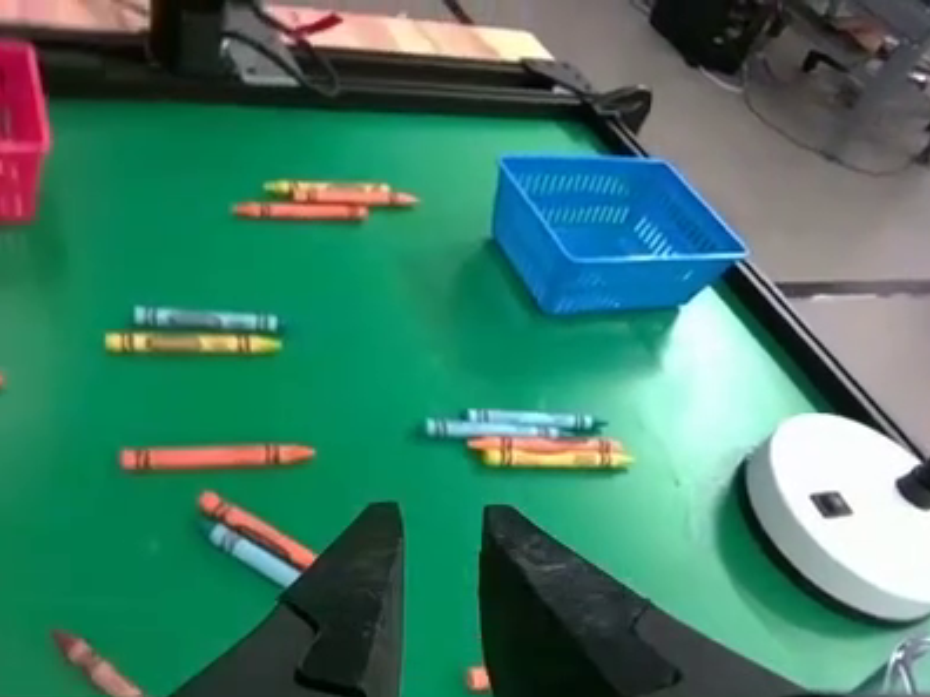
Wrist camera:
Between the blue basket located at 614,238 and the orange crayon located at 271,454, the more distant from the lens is the blue basket.
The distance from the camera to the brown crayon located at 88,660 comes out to 29.0 cm.
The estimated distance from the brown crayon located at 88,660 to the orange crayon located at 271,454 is 12.7 cm.
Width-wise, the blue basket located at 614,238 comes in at 16.6 cm.
